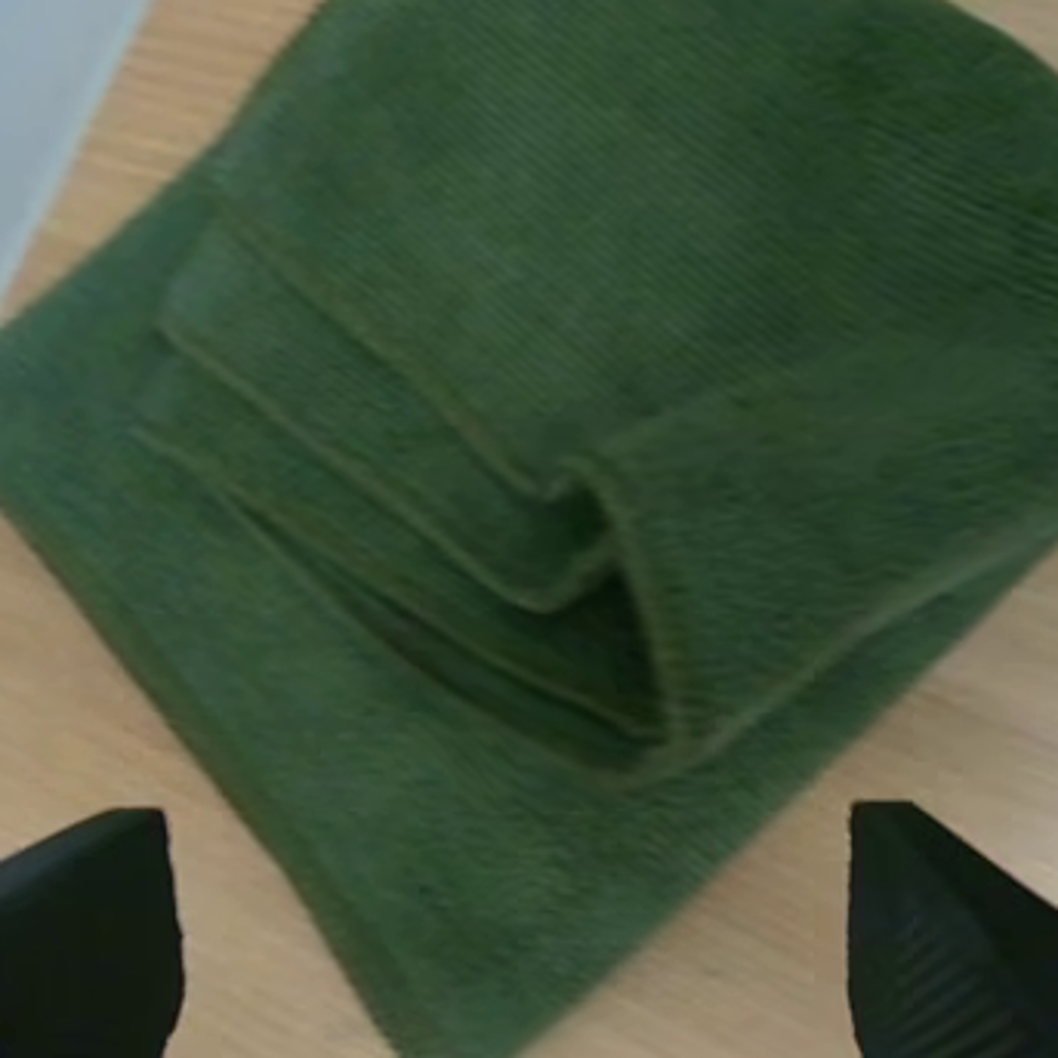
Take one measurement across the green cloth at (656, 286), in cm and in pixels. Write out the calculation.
Physical size ≈ 20.9 cm
Opposite edges: (175, 722), (960, 12)
Apparent size = √((960 - 175)² + (722 - 12)²) = 1058 px
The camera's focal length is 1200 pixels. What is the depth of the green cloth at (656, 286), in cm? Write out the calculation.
Depth = focal length · physical size / apparent size = 1200 · 20.9 / 1058 = 23.7 cm
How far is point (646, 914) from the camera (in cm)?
21.8
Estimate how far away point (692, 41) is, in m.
0.238
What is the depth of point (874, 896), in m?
0.109
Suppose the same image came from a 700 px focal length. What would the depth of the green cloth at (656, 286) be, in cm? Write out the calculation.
Depth = focal length · physical size / apparent size = 700 · 20.9 / 1058 = 13.8 cm
